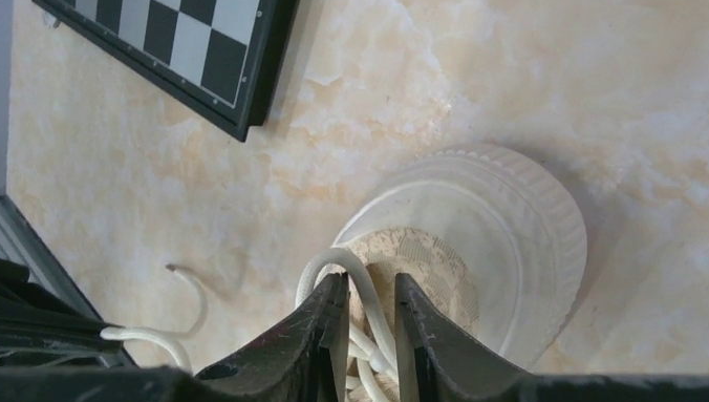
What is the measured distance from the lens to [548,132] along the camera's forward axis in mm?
179

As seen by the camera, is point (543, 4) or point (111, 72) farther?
point (111, 72)

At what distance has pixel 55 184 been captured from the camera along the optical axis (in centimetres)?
49.6

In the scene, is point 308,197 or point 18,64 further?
point 18,64

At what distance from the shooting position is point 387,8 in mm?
222

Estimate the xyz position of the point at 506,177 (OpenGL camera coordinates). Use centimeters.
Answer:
(5.2, 0.8, -15.2)

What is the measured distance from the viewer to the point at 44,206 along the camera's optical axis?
1.712ft

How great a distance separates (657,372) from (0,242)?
74.5cm

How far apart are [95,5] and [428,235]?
33.7 cm

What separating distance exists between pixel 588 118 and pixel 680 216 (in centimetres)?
4.8

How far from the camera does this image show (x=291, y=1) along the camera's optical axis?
0.819ft

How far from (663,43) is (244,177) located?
235mm

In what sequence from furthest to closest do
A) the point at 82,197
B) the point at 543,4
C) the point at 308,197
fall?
the point at 82,197 → the point at 308,197 → the point at 543,4

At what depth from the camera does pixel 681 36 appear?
14.9cm

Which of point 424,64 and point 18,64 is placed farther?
point 18,64

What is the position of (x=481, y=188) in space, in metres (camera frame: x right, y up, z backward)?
(0.043, 0.004, -0.150)

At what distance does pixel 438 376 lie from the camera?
66mm

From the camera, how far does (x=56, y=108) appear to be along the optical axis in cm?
47.5

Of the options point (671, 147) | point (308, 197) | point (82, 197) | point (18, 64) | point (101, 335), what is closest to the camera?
point (671, 147)

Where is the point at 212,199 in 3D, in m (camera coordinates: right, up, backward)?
(-0.099, 0.000, -0.326)

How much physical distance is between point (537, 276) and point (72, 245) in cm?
49.0

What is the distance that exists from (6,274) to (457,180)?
24.0cm

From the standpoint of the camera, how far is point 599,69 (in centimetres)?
16.6
